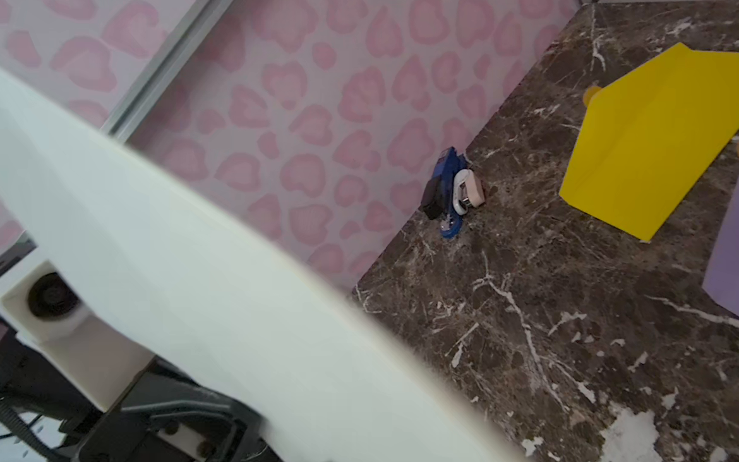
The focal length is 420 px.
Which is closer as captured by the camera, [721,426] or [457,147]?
[721,426]

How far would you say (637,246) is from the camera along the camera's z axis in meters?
0.385

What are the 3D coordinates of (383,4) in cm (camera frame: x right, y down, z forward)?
(2.6, -31.0, 63.8)

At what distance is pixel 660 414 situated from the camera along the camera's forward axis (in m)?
0.302

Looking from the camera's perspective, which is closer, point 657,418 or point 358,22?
point 657,418

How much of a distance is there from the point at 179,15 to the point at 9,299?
0.486 metres

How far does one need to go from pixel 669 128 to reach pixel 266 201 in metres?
0.567

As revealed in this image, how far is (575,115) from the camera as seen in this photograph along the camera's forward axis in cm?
54.8

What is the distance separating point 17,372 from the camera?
0.274 m

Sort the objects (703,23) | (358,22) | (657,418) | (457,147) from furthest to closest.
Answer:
(457,147) > (358,22) > (703,23) > (657,418)

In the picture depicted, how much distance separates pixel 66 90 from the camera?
1.943 feet

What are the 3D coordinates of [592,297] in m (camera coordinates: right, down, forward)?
(0.224, 0.063, 0.396)

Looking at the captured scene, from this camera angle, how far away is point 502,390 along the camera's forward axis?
0.419m

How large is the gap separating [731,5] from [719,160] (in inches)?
8.48

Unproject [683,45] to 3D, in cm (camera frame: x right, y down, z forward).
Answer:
(37.0, -20.4, 45.8)

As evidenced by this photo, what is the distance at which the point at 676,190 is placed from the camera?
38.3 cm

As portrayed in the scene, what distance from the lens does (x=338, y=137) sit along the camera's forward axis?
699 mm

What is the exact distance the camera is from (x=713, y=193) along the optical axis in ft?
1.166

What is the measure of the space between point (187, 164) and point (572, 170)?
533 millimetres

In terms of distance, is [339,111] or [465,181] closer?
[465,181]

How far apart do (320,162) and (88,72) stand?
305 millimetres

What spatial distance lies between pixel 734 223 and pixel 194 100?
2.112 ft

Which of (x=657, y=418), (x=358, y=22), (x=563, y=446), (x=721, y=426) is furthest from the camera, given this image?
(x=358, y=22)
